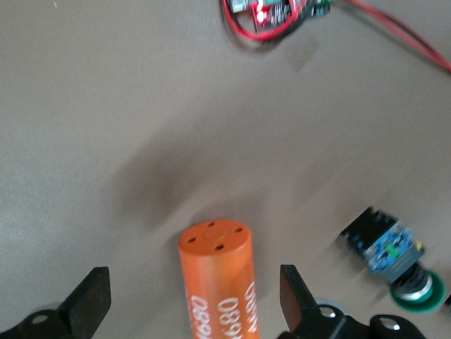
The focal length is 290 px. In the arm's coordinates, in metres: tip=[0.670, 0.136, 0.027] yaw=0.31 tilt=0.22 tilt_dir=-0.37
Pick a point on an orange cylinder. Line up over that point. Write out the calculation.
Orange cylinder: at (216, 278)
Where the gripper would land: (196, 271)
Offset right in the picture ≈ 0.011 m
Offset up in the picture ≈ -0.005 m
Picture right, in the arm's axes = (cos(yaw), sin(yaw)) = (cos(0.31), sin(0.31)) = (0.952, 0.305)
Picture up, in the arm's axes = (-sin(yaw), cos(yaw)) = (-0.305, 0.952)
Move = offset right * picture right + offset up * picture up = 0.011 * (0.952, 0.305) + (-0.005) * (-0.305, 0.952) = (0.012, -0.001) m
New position = tip + move = (0.670, 0.136) + (0.012, -0.001) = (0.682, 0.135) m
Length of the move = sqrt(0.012^2 + (-0.001)^2) = 0.012 m
Lined up already (within 0.02 m)? 0.012 < 0.02, so yes
